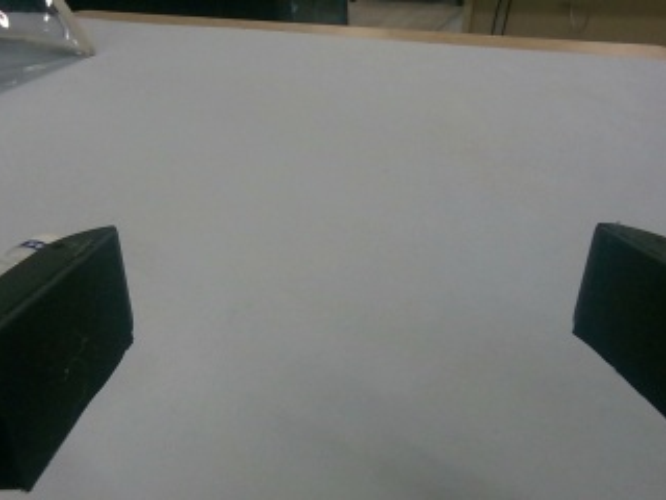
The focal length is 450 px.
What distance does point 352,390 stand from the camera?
0.153 meters

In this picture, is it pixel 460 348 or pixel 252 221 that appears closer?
pixel 460 348

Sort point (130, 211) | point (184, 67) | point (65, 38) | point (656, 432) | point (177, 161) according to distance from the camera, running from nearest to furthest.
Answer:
point (656, 432) < point (130, 211) < point (177, 161) < point (184, 67) < point (65, 38)

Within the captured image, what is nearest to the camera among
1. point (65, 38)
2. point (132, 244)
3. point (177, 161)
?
point (132, 244)

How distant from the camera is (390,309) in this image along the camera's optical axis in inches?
7.01

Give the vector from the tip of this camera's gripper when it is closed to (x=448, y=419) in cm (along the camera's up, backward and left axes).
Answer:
(-4.5, -3.0, -3.1)

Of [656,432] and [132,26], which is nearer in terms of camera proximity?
[656,432]

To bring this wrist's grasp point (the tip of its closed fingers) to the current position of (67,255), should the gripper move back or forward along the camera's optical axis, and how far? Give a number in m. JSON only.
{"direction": "back", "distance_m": 0.038}

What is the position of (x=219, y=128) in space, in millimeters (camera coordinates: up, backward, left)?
(84, -308, 78)

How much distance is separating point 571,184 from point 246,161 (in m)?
0.179

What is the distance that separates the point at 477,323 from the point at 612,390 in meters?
0.046

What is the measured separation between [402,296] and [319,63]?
0.901 feet

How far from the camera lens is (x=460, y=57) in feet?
1.227

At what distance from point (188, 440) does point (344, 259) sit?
0.316 ft

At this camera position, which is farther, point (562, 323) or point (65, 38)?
point (65, 38)

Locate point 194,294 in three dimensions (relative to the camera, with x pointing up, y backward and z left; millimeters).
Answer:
(-19, -190, 59)

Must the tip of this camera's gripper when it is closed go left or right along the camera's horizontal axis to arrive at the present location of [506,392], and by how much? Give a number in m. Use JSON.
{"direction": "right", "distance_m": 0.051}

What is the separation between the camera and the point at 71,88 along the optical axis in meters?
0.388

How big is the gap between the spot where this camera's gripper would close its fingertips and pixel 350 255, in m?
0.091

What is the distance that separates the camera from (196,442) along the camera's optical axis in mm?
142

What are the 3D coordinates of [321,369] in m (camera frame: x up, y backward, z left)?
(-0.042, -0.159, 0.004)

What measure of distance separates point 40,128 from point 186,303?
0.795 feet

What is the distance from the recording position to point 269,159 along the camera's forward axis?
0.271m

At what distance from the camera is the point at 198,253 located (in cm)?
21.0

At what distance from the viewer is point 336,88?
1.129 feet

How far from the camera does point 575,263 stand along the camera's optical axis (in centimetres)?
19.2

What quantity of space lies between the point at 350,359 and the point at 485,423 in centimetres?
4.9
